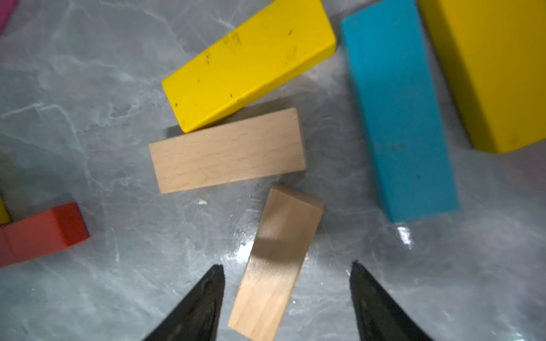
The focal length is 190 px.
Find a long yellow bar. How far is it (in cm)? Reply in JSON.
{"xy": [285, 39], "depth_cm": 9.1}
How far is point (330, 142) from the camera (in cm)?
10.5
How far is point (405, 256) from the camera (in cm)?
10.5
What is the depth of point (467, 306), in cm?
10.2
